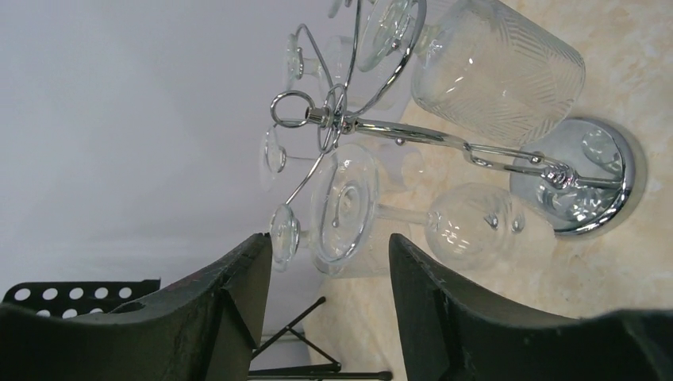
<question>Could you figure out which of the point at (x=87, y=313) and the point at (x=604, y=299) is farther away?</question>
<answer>the point at (x=87, y=313)</answer>
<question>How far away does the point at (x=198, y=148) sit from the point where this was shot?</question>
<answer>67.9 cm</answer>
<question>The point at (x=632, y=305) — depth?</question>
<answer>34.1 cm</answer>
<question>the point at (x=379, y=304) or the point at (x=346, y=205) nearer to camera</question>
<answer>the point at (x=346, y=205)</answer>
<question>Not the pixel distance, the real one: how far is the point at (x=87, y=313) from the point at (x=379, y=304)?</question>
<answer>58.5 cm</answer>
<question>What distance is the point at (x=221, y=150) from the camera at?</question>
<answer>69.7 cm</answer>
